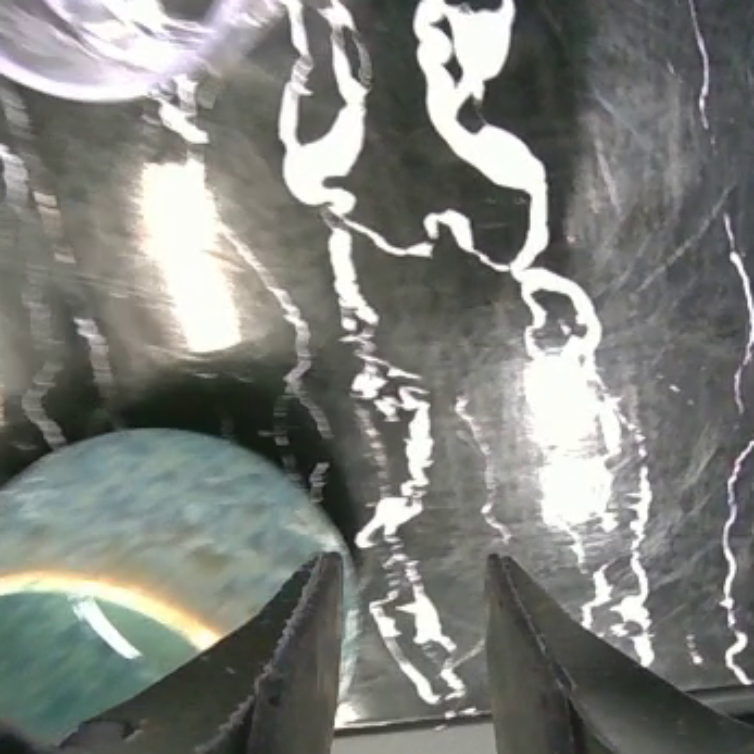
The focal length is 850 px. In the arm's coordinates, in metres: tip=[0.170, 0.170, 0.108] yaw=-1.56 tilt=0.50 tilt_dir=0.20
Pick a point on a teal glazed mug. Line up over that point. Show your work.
Teal glazed mug: at (135, 544)
Going straight down, the gripper lands at: (452, 402)
Error right in the image ~ -0.062 m
Error up in the image ~ -0.009 m
Image right, in the arm's axes = (cos(yaw), sin(yaw)) = (cos(-1.56), sin(-1.56)) = (0.011, -1.000)
Image up, in the arm's axes = (-sin(yaw), cos(yaw)) = (1.000, 0.011)
Move = error right * image right + error up * image up = -0.062 * (0.011, -1.000) + (-0.009) * (1.000, 0.011) = (-0.010, 0.062) m
Goal = tip + move = (0.170, 0.170) + (-0.010, 0.062) = (0.160, 0.232) m
Distance to move = sqrt((-0.010)**2 + 0.062**2) = 0.063 m
Lined up already (within 0.02 m)? 0.063 >= 0.02, so no
